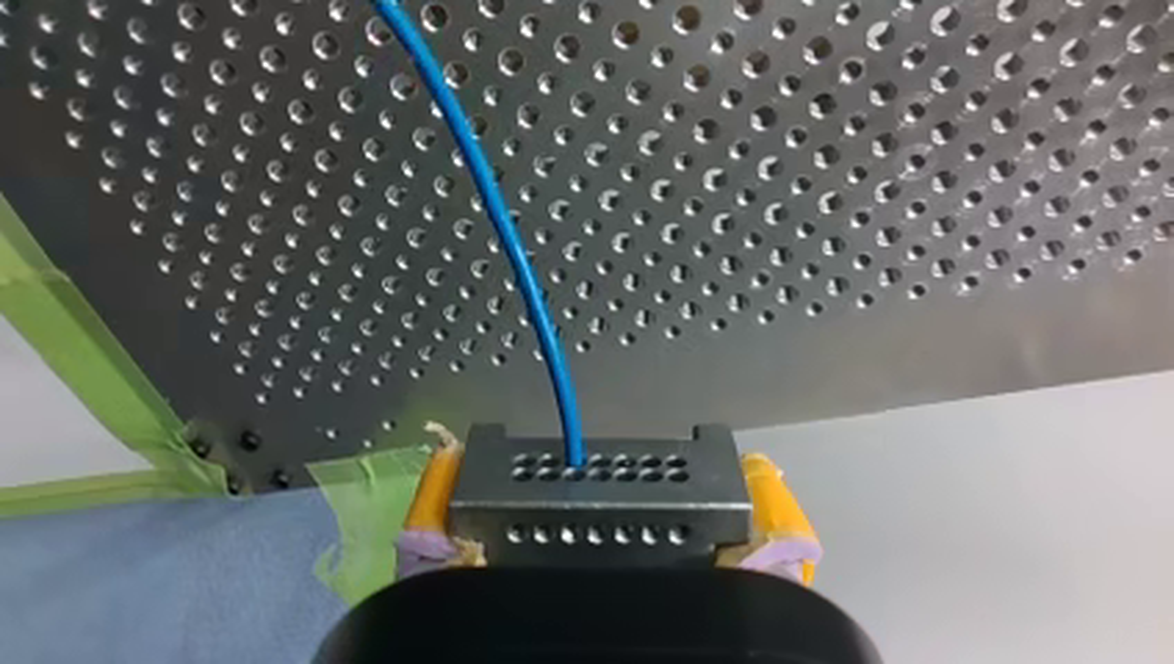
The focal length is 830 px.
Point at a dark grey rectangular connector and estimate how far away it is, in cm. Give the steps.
Pixel: (638, 510)
Edges: (455, 496), (746, 496)
Apparent size = 746 − 455 = 291 px
Real size ≈ 3.9 cm
Depth = focal length × real size / apparent size = 830 × 3.9 / 291 = 11.1 cm
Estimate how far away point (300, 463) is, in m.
0.435
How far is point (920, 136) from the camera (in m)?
0.296
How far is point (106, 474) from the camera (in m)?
0.462
